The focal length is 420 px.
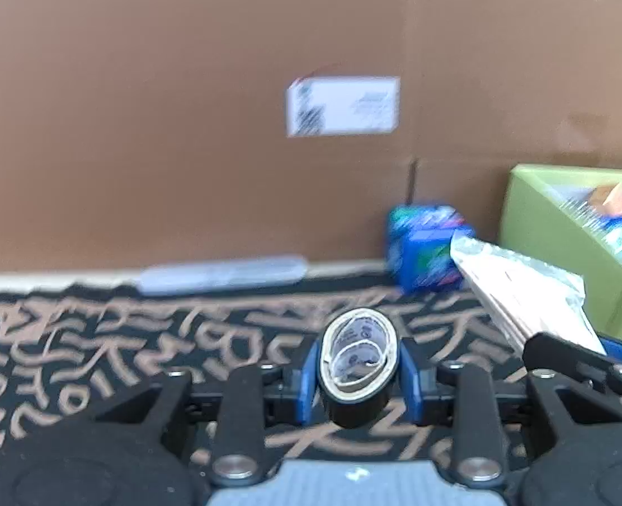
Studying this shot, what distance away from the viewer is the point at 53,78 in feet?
0.833

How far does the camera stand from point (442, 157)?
327 mm

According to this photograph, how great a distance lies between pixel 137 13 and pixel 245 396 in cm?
27.7

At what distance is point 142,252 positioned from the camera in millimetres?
336

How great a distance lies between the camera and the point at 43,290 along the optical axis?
12.30 inches

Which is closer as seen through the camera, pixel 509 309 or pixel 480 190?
pixel 509 309

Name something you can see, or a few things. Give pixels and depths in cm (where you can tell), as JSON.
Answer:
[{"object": "cardboard wall", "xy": [188, 79], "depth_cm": 27.2}, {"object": "patterned mat", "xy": [48, 359], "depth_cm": 24.3}, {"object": "clear plastic case", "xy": [224, 272]}]

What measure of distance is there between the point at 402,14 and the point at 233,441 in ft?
0.971

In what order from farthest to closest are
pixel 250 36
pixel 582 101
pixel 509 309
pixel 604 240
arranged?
pixel 582 101
pixel 250 36
pixel 604 240
pixel 509 309

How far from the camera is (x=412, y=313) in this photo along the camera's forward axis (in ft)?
0.983

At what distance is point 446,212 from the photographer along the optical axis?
33.4cm

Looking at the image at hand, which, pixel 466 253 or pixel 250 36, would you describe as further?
pixel 250 36

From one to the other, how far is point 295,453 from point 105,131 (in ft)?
0.855

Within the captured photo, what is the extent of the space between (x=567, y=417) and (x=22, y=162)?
38.2cm

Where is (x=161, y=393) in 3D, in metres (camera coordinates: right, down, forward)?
(-0.035, 0.032, 0.088)

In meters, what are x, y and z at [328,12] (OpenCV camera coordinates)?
(0.008, -0.171, 0.259)

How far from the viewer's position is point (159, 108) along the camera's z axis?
28.1 cm

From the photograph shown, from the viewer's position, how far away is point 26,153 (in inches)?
10.95
